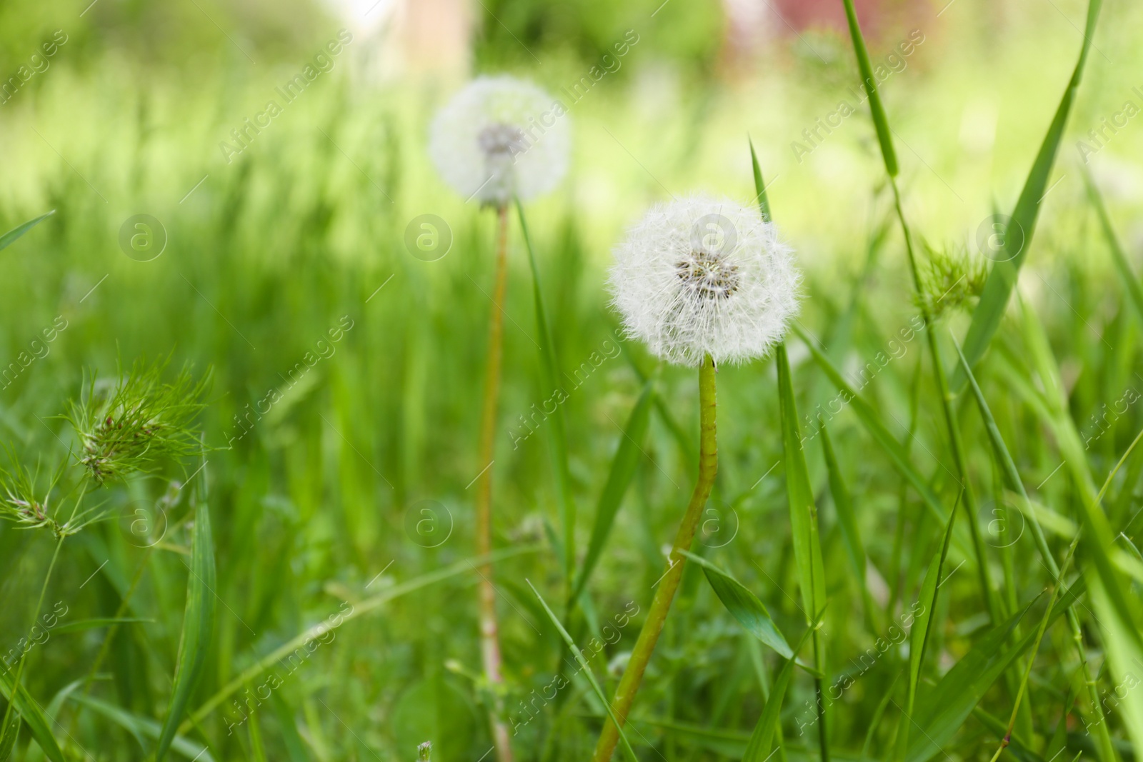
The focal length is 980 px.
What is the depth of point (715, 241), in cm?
23.6
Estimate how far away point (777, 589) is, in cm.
34.1
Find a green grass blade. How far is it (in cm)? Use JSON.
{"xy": [557, 416], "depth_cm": 27.4}
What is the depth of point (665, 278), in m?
0.237
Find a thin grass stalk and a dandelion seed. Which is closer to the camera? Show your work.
Thin grass stalk: pixel (948, 415), depth ~ 26.1 cm
Dandelion seed: pixel (704, 281), depth ~ 23.5 cm
Depths: 23.5 < 26.1
Closer: dandelion seed
